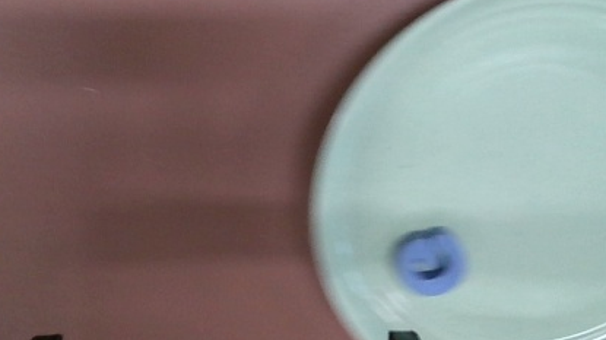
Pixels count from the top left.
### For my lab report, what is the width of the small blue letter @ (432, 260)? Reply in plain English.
Best guess: 1.2 inches.

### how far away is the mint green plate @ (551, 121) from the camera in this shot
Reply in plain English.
It's roughly 9.6 inches from the lens.

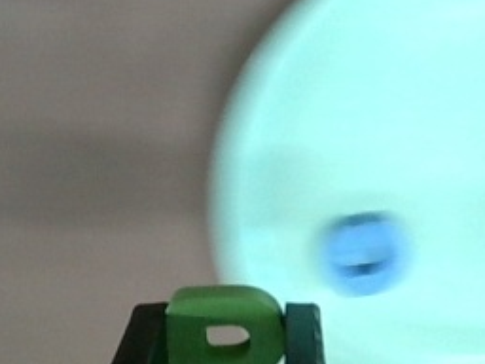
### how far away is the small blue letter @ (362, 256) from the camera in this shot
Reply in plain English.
It's roughly 10.7 inches from the lens.

